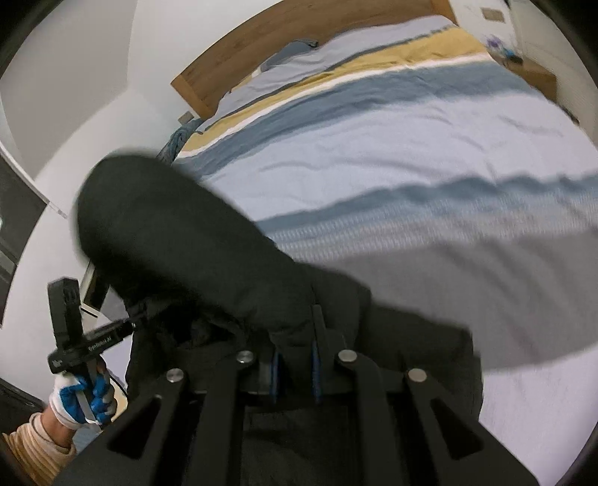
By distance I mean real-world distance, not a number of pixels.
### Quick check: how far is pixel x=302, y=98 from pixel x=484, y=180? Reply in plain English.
I'd say 70.6 cm.

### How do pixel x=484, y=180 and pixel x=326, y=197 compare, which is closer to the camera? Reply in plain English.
pixel x=484, y=180

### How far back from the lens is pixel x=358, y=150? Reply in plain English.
It's roughly 39.5 cm from the lens.

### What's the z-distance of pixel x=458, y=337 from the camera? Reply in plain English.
Roughly 15.3 cm from the viewpoint.

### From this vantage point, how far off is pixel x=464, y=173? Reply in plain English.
Maybe 24.4 cm.

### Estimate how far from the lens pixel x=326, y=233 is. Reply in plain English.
It's 33.1 cm away.

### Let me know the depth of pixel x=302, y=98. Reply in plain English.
70.3 cm, roughly.

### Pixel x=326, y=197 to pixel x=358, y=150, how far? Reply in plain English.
roughly 12.6 cm

